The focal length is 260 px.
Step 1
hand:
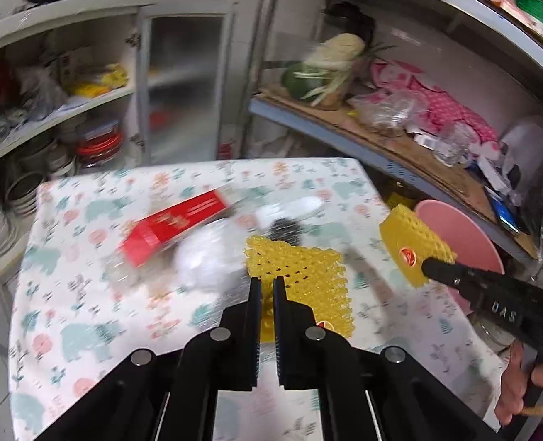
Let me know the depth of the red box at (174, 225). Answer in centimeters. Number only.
18.8
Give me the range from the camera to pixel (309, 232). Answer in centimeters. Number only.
31.7
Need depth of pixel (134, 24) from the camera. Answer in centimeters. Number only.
57.0
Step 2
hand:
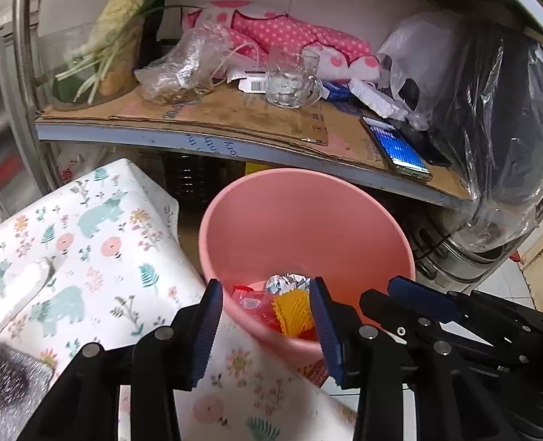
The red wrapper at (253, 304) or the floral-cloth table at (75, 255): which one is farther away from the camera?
red wrapper
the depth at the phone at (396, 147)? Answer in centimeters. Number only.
35.3
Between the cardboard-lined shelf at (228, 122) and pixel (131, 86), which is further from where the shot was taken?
pixel (131, 86)
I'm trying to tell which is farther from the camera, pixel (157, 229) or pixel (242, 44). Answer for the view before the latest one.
pixel (242, 44)
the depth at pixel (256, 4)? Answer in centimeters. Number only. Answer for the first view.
42.0
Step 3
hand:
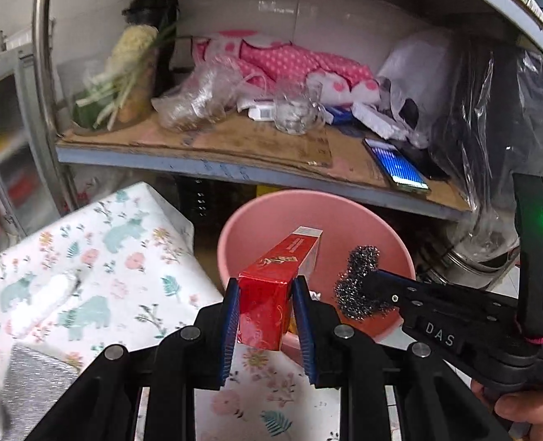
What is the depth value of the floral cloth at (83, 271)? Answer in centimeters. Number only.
22.0
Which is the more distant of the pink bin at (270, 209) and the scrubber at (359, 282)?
pink bin
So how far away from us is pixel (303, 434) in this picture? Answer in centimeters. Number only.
13.9
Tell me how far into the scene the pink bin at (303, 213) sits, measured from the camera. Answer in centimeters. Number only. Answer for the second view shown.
35.2
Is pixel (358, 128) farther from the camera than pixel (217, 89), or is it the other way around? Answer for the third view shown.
pixel (358, 128)
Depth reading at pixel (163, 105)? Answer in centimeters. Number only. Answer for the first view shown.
74.1
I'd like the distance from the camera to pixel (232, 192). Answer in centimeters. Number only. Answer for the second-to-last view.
27.9
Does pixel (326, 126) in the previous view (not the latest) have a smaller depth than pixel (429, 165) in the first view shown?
Yes.
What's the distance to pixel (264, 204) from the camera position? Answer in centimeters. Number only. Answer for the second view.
32.4
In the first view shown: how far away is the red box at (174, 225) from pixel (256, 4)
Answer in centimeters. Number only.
54.2
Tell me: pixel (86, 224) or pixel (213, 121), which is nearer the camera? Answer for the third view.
pixel (86, 224)
